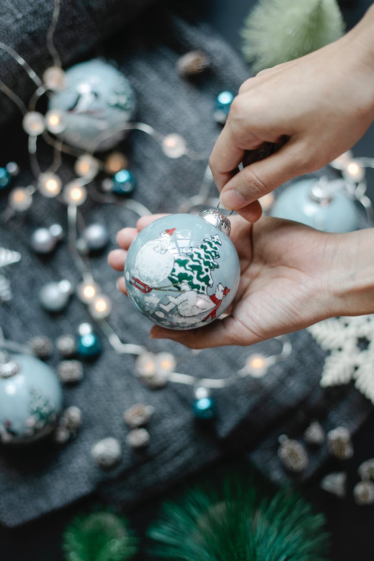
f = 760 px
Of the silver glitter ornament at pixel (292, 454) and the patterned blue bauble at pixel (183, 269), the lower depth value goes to the patterned blue bauble.
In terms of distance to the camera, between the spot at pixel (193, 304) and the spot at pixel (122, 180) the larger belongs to the spot at pixel (122, 180).
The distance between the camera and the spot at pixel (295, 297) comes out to 55.9 centimetres.
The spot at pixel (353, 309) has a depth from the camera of 56.1 centimetres.
